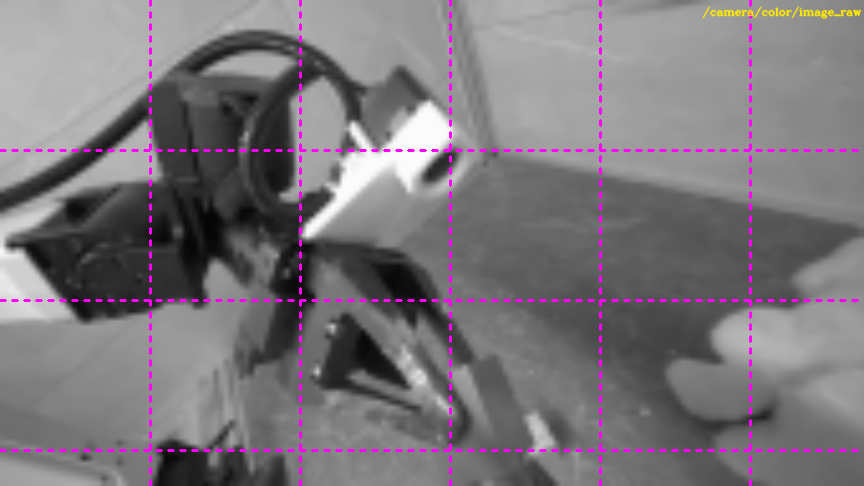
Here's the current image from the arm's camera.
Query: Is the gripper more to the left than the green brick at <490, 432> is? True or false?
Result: true
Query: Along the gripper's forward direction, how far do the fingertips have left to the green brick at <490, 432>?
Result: approx. 26 millimeters
